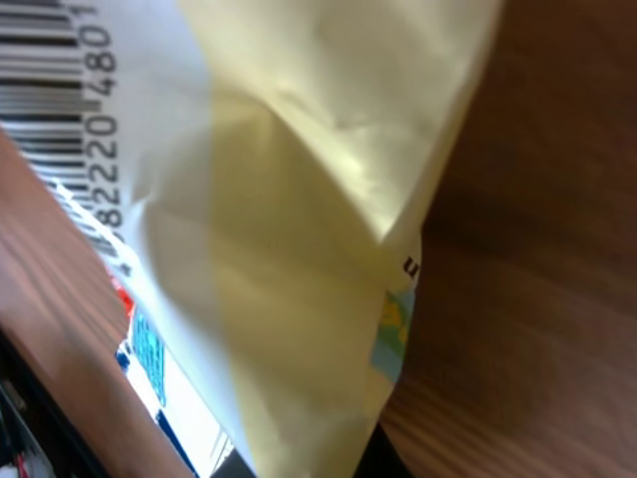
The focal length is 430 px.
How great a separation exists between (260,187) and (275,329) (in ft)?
0.084

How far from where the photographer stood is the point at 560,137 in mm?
99

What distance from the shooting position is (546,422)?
0.369ft

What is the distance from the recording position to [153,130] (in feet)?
0.238

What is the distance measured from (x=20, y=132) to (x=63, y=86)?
0.41 inches

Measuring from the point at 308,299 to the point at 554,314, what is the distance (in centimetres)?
6.7

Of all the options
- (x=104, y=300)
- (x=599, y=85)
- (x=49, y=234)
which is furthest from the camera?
(x=49, y=234)

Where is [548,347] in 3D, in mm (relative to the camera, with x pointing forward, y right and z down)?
(109, 58, 27)

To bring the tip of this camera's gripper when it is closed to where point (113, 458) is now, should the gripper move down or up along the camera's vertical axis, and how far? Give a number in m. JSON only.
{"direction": "down", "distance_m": 0.125}

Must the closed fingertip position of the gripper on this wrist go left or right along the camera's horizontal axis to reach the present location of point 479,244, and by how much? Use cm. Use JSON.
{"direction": "right", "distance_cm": 4.4}

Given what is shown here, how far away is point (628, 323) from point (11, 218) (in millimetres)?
415

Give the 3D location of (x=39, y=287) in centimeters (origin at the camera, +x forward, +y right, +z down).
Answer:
(34.0, -22.3, 3.9)

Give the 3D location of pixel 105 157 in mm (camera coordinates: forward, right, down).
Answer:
(71, -35, -14)

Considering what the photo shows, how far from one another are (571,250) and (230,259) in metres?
0.080

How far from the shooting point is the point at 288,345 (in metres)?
0.074

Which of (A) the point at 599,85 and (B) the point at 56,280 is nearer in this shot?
(A) the point at 599,85

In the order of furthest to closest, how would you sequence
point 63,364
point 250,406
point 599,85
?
point 63,364 > point 599,85 > point 250,406

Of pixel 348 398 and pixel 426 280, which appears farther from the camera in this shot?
pixel 426 280

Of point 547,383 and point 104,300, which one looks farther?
point 104,300

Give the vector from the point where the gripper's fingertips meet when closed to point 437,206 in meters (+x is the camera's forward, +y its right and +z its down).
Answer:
(0.025, 0.034, -0.044)

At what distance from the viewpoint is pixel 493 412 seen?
0.121 m

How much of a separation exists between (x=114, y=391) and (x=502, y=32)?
0.974 ft

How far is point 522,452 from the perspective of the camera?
0.118m

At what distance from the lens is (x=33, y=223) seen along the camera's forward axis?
0.322 meters

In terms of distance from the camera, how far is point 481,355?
12.0 cm

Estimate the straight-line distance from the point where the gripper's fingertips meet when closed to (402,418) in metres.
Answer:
0.060

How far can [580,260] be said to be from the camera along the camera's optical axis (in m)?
0.101
